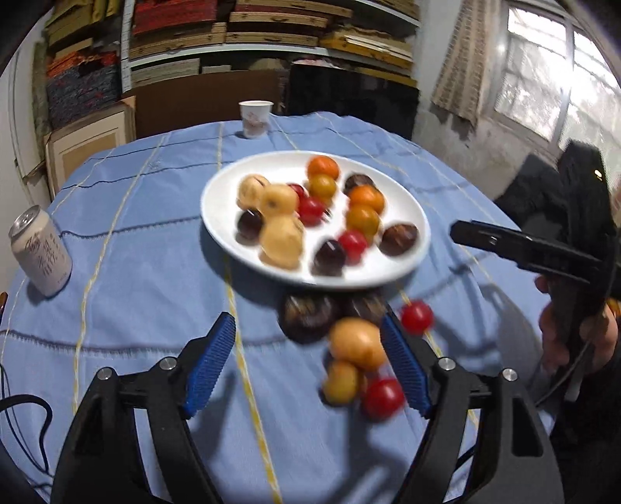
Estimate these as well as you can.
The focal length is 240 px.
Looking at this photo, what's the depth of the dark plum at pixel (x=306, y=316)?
6.7 in

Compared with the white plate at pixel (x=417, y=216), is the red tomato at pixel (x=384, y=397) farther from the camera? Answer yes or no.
no

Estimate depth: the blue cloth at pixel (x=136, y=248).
8.6 in

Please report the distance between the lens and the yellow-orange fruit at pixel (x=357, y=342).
5.4 in

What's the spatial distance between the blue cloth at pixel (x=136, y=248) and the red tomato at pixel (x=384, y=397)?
10.8 in

